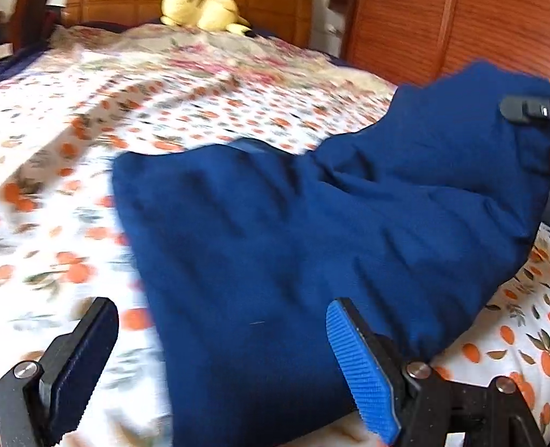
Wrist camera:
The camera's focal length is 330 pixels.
(1) distance camera the surface at x=419, y=26
Solution: roughly 1.181 m
(2) What's the z-distance of the surface at x=119, y=401 from the camera?
Solution: roughly 0.138 m
(3) What depth would a depth sensor at the camera report for the blue garment at x=284, y=266?
Solution: roughly 0.242 m
